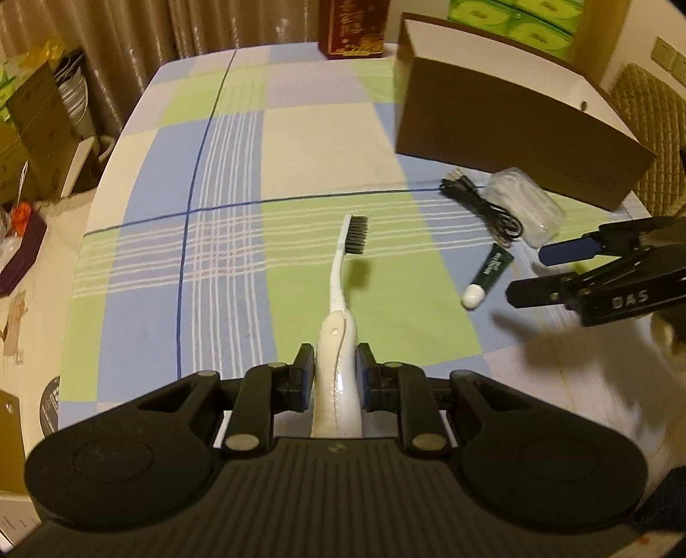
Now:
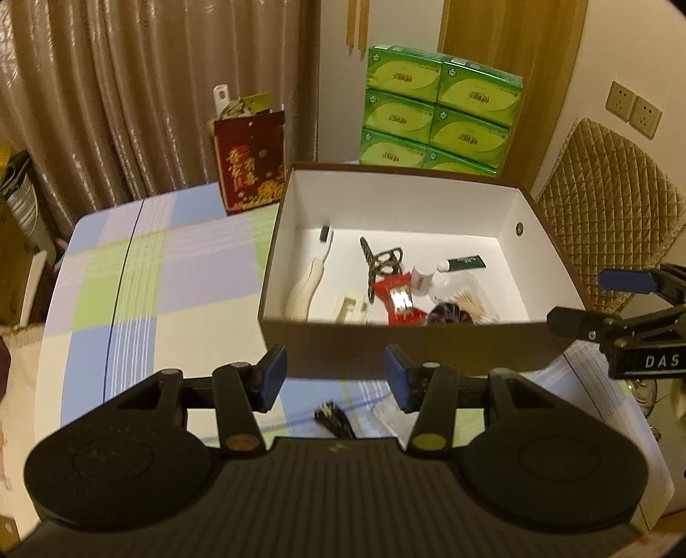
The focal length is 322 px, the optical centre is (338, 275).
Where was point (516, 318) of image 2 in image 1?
hidden
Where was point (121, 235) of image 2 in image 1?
[215, 69]
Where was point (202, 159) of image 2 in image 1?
hidden
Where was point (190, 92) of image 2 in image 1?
out of view
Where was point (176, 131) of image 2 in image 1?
[240, 33]
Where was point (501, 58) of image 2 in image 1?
out of view
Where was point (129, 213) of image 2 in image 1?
[221, 57]
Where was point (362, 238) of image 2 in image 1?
hidden
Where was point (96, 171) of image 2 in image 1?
[153, 67]
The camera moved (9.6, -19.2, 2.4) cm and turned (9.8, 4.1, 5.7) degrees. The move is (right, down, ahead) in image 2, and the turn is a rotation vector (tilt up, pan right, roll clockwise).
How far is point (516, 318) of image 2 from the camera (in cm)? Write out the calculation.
Match in image 1: hidden, so can't triangulate
Estimated depth ≈ 39.4 cm
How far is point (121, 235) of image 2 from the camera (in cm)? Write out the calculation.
Match in image 1: (215, 69)
Lens distortion: too large to triangulate
Estimated depth ≈ 46.6 cm
